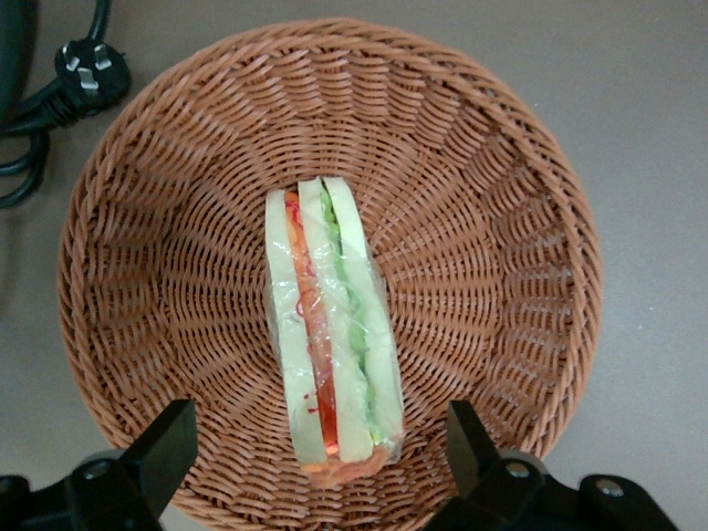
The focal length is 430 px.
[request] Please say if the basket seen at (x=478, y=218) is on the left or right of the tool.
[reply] right
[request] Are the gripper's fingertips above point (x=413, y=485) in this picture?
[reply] yes
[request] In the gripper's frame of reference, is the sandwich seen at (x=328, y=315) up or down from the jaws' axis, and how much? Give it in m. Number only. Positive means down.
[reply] -0.03
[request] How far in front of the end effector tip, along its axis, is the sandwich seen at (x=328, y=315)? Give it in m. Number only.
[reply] 0.03
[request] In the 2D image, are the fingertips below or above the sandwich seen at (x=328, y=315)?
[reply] below
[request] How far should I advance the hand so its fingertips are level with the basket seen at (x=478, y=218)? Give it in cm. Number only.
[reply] 11
